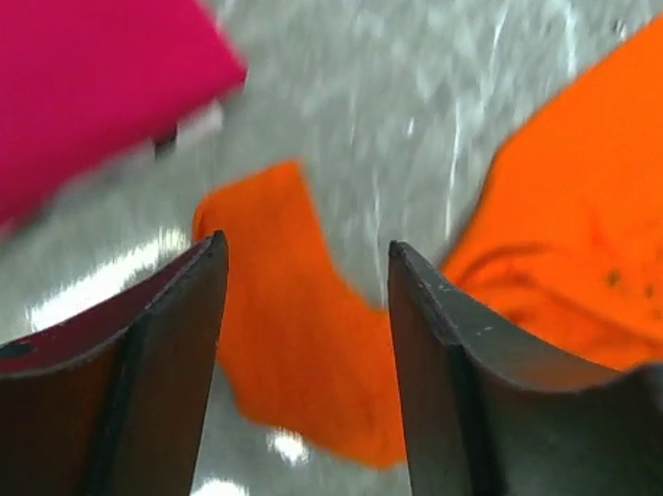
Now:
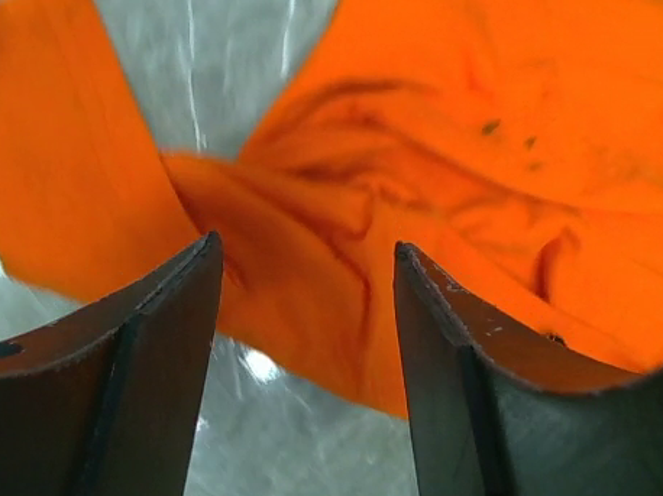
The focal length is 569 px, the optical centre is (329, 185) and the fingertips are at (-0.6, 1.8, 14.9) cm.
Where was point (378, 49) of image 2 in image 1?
[524, 216]
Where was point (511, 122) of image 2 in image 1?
[630, 271]
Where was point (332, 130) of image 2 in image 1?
[492, 287]
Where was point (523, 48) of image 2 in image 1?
[634, 207]
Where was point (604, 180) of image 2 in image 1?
out of view
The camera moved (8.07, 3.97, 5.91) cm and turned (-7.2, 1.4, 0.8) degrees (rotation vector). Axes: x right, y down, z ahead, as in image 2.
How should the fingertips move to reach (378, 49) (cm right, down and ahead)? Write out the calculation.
Match in image 1: (524, 216)
Lens distortion: small
Without the rotation = (524, 216) rotated by (7.2, -1.4, -0.8) degrees = (509, 142)
Parallax in x = 509 - 378 = 131 px
Pixels from centre = 509 - 329 = 180 px
Depth = (focal length * move right - pixels from centre * move ahead) / parallax = (569 * 8.07 - 180 * 5.91) / 131 = (4591.83 - 1063.8) / 131 = 3528.03 / 131 = 26.9 cm
Right of the camera = (x - centre x) * depth / focal length = (378 - 329) * 26.9 / 569 = 2.3 cm
Down from the camera = (y - centre y) * depth / focal length = (49 - 185) * 26.9 / 569 = -6.4 cm
From the fingertips = (right, down, depth) - fingertips = (2.3, -6.4, 26.9) - (-0.6, 1.8, 14.9) = (2.9, -8.2, 12.0) cm
Between the fingers? no
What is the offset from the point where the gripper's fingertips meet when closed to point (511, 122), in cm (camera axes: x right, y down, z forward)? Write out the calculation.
Match in image 1: (630, 271)
Lens distortion: small
Without the rotation = (630, 271) rotated by (7.2, -1.4, -0.8) degrees = (610, 194)
Parallax in x = 610 - 511 = 99 px
Pixels from centre = 610 - 329 = 281 px
Depth = (focal length * move right - pixels from centre * move ahead) / parallax = (569 * 8.07 - 281 * 5.91) / 99 = (4591.83 - 1660.71) / 99 = 2931.12 / 99 = 29.6 cm
Right of the camera = (x - centre x) * depth / focal length = (511 - 329) * 29.6 / 569 = 9.5 cm
Down from the camera = (y - centre y) * depth / focal length = (122 - 185) * 29.6 / 569 = -3.3 cm
From the fingertips = (right, down, depth) - fingertips = (9.5, -3.3, 29.6) - (-0.6, 1.8, 14.9) = (10.1, -5.1, 14.7) cm
Between the fingers? no
